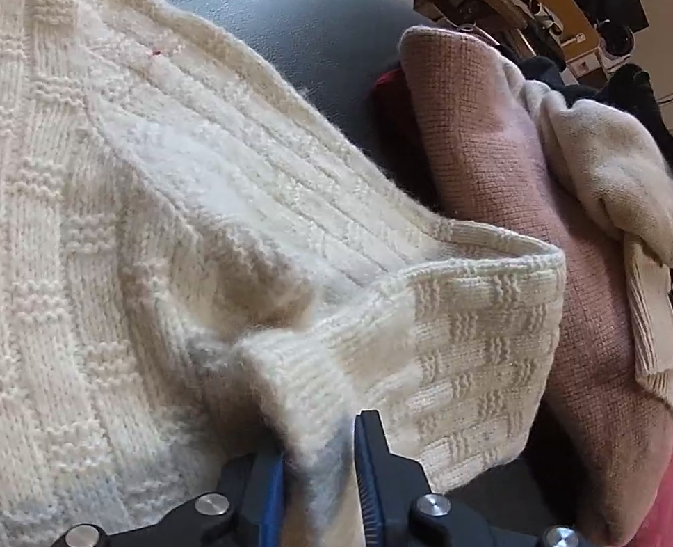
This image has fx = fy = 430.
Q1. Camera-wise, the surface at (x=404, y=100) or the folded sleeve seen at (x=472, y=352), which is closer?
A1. the folded sleeve seen at (x=472, y=352)

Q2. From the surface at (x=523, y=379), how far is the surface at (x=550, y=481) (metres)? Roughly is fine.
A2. ~0.14 metres

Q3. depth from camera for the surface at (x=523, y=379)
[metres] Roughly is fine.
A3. ~0.19 metres

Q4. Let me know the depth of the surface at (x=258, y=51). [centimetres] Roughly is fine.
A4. ~20 centimetres

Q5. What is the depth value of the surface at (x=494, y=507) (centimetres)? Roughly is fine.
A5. ~21 centimetres

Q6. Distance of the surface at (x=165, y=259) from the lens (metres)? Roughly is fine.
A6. ~0.11 metres

